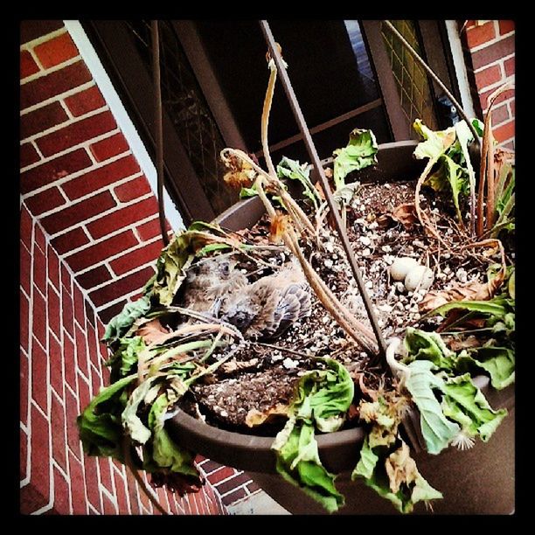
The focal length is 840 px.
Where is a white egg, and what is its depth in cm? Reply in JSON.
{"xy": [401, 267], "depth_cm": 66.9}
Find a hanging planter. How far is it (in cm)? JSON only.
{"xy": [327, 384], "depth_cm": 57.4}
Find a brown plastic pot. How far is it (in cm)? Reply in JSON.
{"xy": [343, 448], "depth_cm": 54.2}
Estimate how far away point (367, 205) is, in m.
0.752
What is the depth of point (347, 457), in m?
0.546
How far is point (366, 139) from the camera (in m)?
0.760
